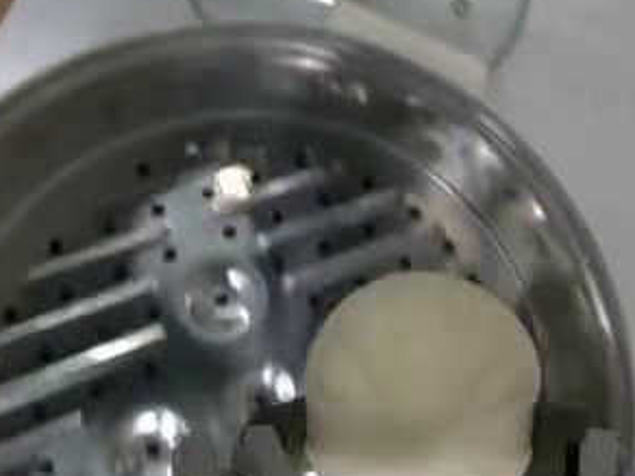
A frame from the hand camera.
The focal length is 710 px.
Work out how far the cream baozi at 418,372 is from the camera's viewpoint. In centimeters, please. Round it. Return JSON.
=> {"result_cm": 22}
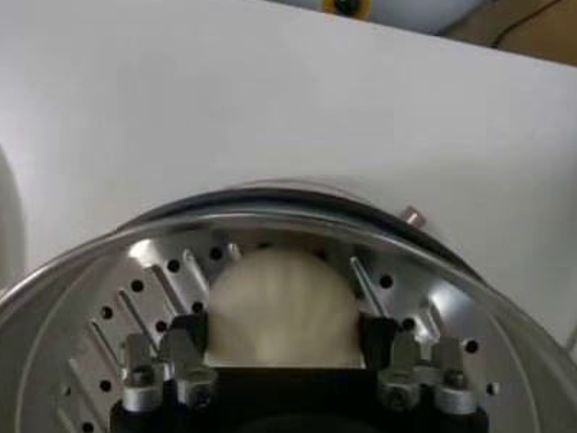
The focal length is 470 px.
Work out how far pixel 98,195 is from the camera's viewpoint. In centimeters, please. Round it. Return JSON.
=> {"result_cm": 38}
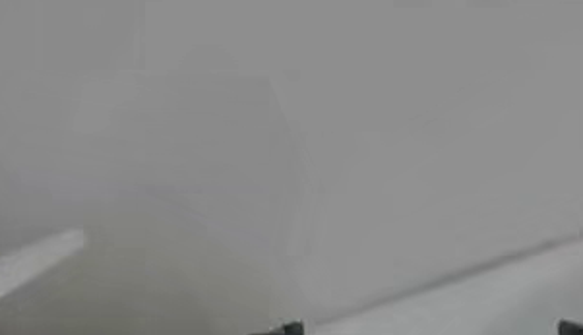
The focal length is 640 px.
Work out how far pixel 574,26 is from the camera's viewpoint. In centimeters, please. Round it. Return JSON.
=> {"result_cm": 61}
